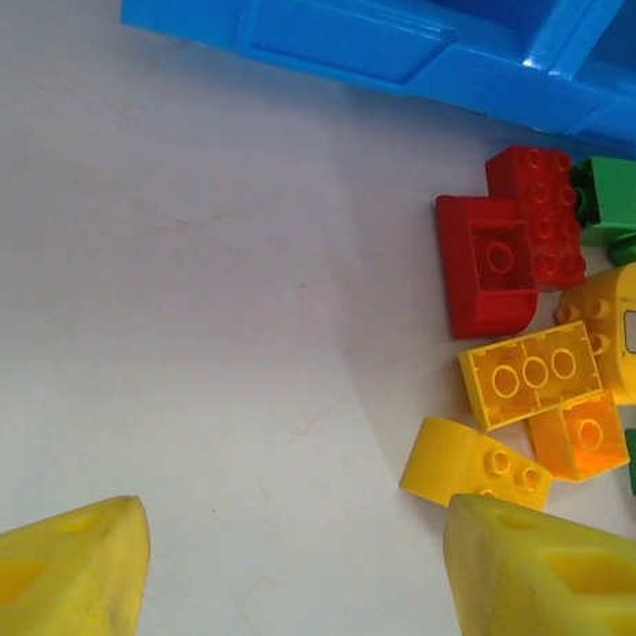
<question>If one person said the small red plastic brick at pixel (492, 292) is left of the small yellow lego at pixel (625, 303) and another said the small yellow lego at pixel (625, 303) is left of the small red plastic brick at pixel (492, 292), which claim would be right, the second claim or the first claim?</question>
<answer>the first claim</answer>
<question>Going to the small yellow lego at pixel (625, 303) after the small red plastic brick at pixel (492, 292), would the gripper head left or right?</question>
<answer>right</answer>
